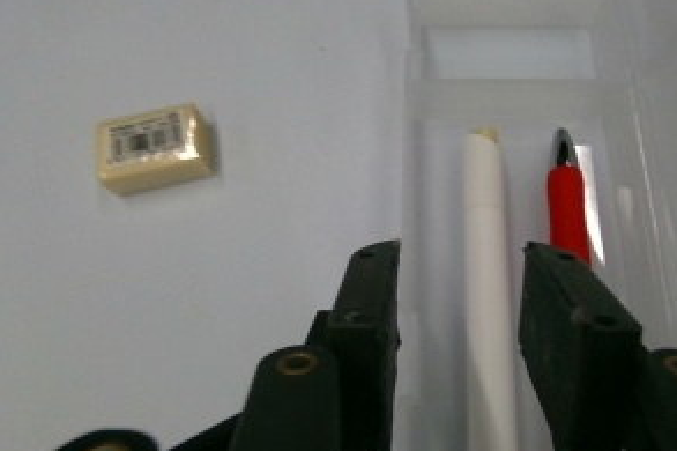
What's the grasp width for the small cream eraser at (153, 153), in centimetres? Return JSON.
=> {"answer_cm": 2.4}
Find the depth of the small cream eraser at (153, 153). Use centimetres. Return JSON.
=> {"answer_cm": 16.0}
